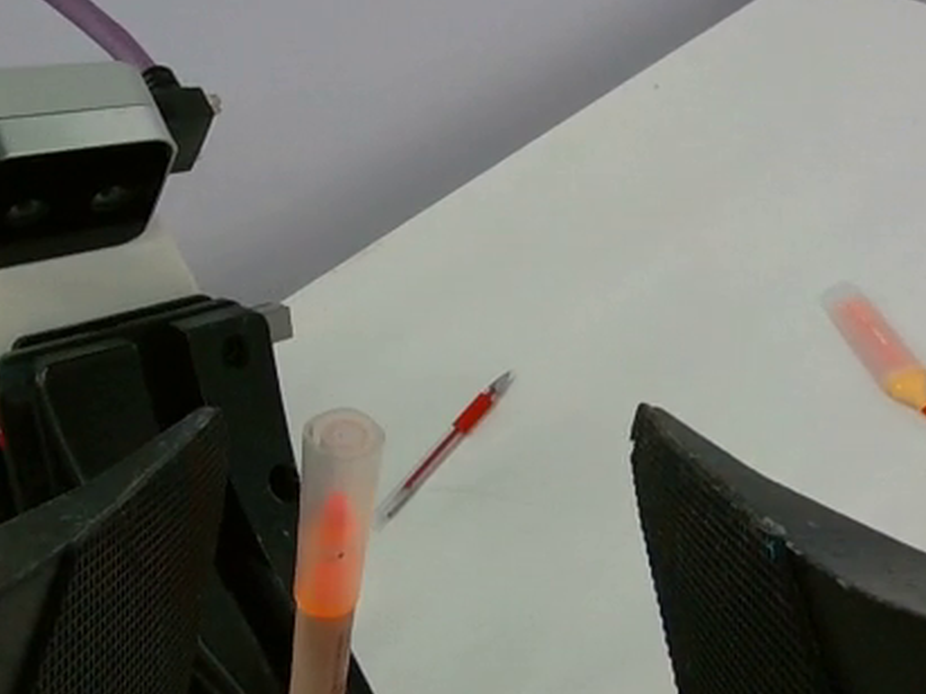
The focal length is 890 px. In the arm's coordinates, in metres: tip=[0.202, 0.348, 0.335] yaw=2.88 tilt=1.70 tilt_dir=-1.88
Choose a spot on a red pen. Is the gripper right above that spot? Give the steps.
Red pen: pixel (490, 397)
Spot straight below the gripper: below the image
Offset right in the image ≈ -0.067 m
Offset up in the image ≈ 0.297 m
Image right, in the arm's axes = (cos(yaw), sin(yaw)) = (cos(2.88), sin(2.88)) = (-0.966, 0.259)
Image up, in the arm's axes = (-sin(yaw), cos(yaw)) = (-0.259, -0.966)
Move = offset right × image right + offset up × image up = -0.067 × (-0.966, 0.259) + 0.297 × (-0.259, -0.966) = (-0.012, -0.304) m
Target = tip + move = (0.202, 0.348) + (-0.012, -0.304) = (0.190, 0.044) m
Length of the move = √((-0.012)² + (-0.304)²) = 0.304 m
Lined up (within 0.02 m)? 0.304 ≥ 0.02, so no
